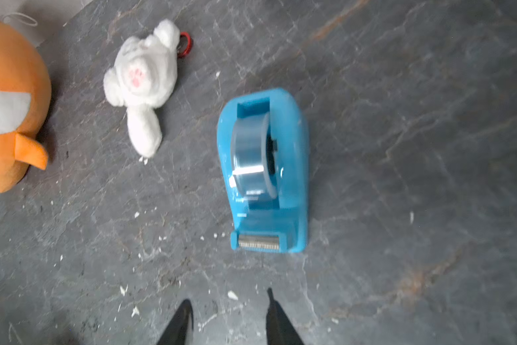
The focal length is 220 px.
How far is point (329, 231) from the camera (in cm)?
15.3
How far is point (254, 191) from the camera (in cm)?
13.1
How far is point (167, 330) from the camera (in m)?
0.08
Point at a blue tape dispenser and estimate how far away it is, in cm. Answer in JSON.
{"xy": [262, 127], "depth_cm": 12.5}
